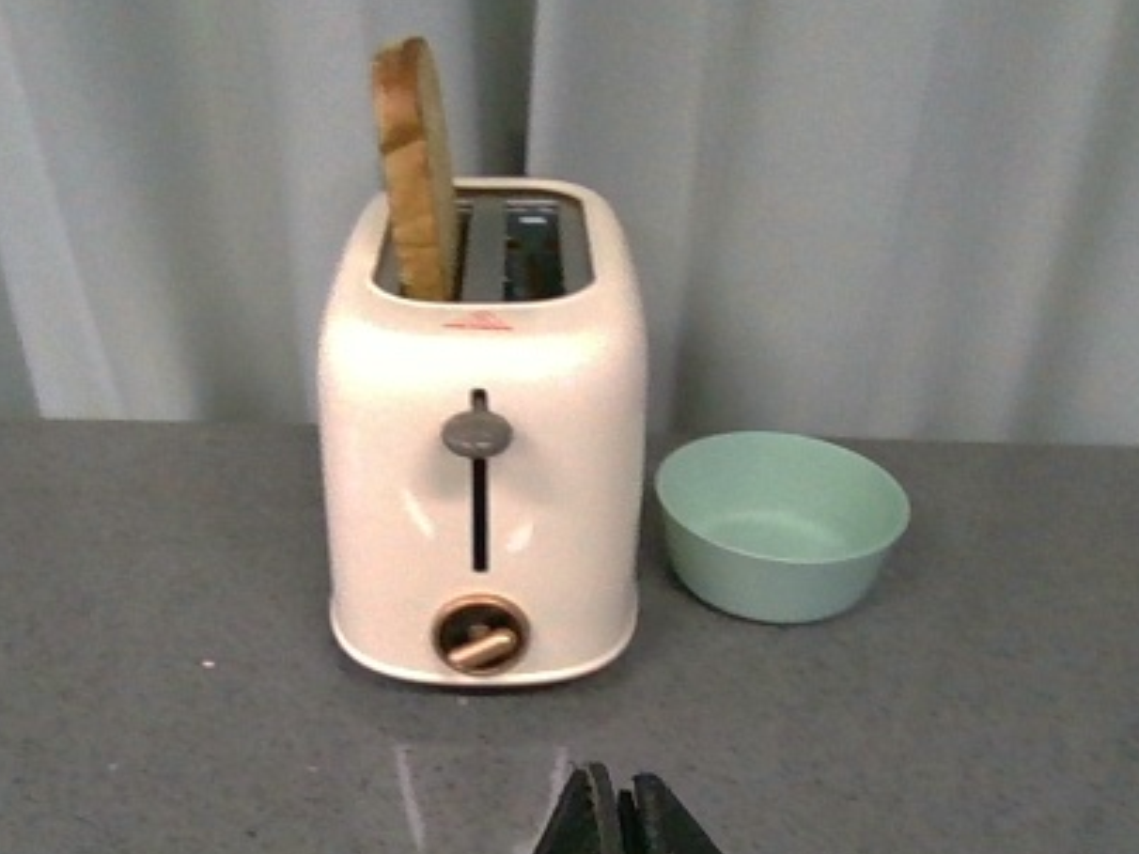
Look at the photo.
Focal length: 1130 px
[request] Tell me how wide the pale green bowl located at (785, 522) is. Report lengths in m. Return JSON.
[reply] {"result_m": 0.115}
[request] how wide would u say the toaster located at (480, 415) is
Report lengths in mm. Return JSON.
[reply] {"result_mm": 121}
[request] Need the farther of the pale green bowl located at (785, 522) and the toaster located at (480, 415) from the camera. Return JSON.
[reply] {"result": "pale green bowl"}
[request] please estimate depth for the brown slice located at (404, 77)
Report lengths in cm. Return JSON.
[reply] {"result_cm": 42.2}
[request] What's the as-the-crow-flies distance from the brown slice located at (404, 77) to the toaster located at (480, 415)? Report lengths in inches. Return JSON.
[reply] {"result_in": 5.5}
